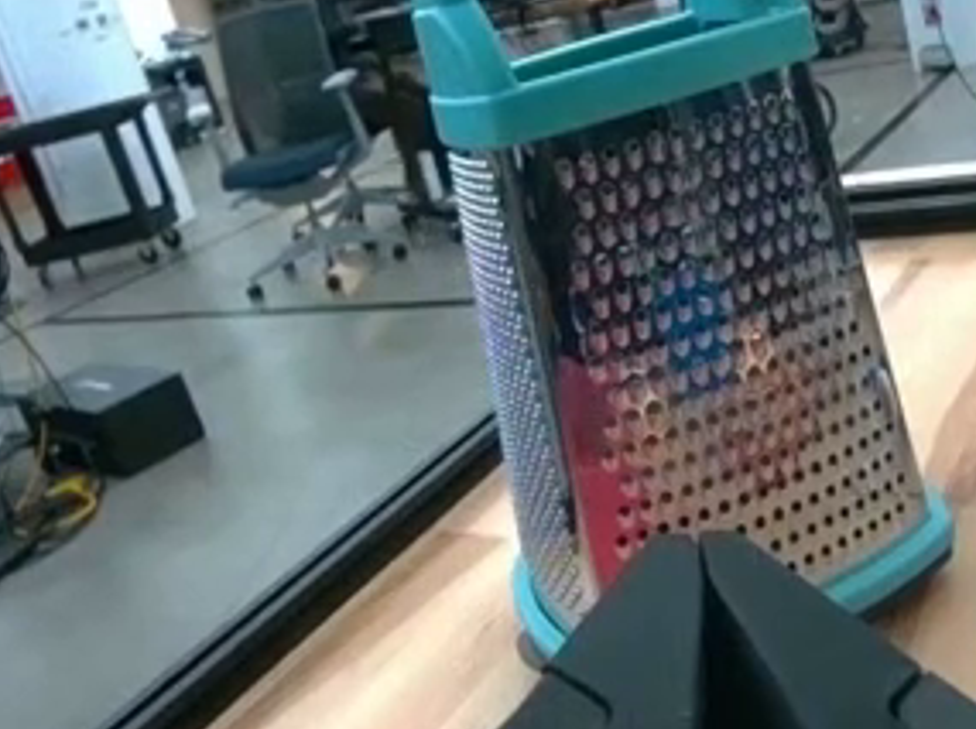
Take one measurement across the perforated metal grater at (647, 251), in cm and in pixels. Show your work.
Actual size ≈ 11.6 cm
Endpoints: (478, 292), (845, 204)
Size in the image = sqrt((845 - 478)^2 + (292 - 204)^2) = 377 px
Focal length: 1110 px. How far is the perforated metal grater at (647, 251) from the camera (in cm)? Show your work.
Depth = focal length * actual size / size in the image = 1110 * 11.6 / 377 = 34.2 cm
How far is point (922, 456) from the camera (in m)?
0.468
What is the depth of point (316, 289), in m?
4.289
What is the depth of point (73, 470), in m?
3.042
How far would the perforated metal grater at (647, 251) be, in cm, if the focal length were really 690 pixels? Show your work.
Depth = focal length * actual size / size in the image = 690 * 11.6 / 377 = 21.2 cm
